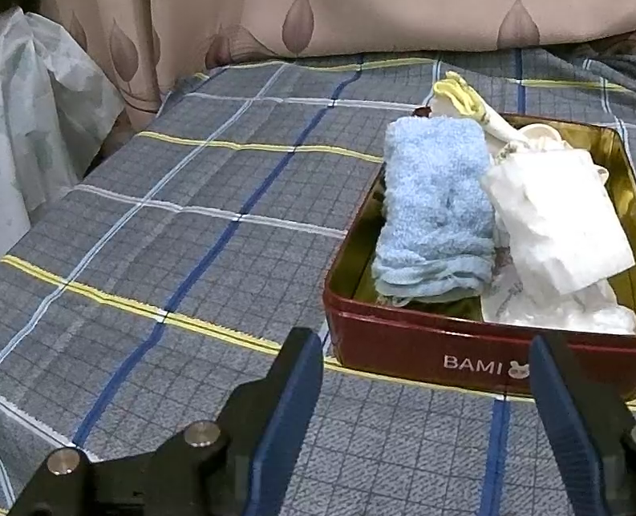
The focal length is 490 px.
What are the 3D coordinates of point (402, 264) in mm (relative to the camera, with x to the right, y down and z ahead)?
(47, 4, 272)

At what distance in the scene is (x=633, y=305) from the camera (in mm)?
239

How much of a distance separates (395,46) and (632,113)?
30.4 centimetres

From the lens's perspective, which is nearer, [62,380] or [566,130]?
[62,380]

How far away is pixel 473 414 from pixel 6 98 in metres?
0.87

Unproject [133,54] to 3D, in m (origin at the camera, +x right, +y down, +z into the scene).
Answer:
(-0.288, -0.289, 0.654)

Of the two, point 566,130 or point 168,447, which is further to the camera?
point 566,130

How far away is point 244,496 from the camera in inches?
2.86

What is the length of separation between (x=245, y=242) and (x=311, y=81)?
30.9 centimetres

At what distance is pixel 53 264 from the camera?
1.214 ft

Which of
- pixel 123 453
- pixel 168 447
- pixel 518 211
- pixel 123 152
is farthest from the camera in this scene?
pixel 123 152

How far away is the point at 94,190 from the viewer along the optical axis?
45.4 centimetres

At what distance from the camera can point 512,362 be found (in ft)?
0.73

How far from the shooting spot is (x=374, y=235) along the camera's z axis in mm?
321

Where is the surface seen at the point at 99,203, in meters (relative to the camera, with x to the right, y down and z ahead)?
(-0.210, -0.046, 0.435)

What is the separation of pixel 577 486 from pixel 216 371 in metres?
0.23

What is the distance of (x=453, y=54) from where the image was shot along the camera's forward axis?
0.56m

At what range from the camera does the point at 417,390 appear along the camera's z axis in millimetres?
251

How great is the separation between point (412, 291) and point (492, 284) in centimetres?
5.3

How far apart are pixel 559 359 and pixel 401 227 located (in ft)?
0.58

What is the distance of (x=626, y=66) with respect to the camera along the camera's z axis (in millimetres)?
470

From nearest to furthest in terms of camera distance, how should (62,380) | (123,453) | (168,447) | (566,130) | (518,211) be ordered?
(168,447), (518,211), (123,453), (62,380), (566,130)

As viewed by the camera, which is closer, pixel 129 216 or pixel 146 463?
pixel 146 463
